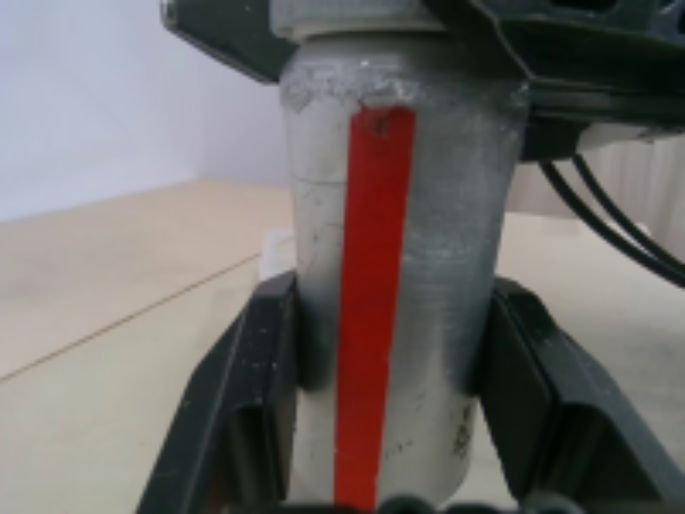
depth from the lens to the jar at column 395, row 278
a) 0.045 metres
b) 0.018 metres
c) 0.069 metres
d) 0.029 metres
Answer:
c
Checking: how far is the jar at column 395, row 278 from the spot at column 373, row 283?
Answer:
0.004 metres
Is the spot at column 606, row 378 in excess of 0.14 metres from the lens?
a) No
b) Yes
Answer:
a
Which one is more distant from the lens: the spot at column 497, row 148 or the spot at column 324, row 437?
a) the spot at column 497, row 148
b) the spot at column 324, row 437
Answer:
b
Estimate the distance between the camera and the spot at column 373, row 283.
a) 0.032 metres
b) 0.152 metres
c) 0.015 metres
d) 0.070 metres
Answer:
d
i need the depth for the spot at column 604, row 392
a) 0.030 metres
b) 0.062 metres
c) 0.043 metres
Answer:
b
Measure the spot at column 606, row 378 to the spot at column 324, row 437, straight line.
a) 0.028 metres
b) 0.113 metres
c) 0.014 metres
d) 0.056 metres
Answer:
d
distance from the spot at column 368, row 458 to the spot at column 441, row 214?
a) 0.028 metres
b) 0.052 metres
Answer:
b
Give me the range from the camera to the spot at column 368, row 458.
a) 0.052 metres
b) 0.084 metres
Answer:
b
